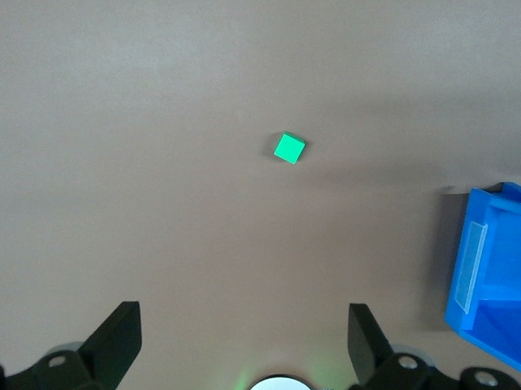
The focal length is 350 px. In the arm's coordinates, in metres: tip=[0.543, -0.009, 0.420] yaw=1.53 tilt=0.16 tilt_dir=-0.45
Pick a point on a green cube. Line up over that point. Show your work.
Green cube: pixel (289, 148)
Spot straight below the gripper: (277, 171)
Error right in the image ~ 0.020 m
Error up in the image ~ 0.040 m
Image right, in the arm's axes = (cos(yaw), sin(yaw)) = (cos(1.53), sin(1.53)) = (0.041, 0.999)
Image up, in the arm's axes = (-sin(yaw), cos(yaw)) = (-0.999, 0.041)
Move = error right * image right + error up * image up = 0.020 * (0.041, 0.999) + 0.040 * (-0.999, 0.041) = (-0.039, 0.022) m
Target = tip + move = (0.543, -0.009) + (-0.039, 0.022) = (0.504, 0.013) m
Length of the move = sqrt((-0.039)**2 + 0.022**2) = 0.045 m
Lined up before moving (within 0.02 m)? 0.045 >= 0.02, so no
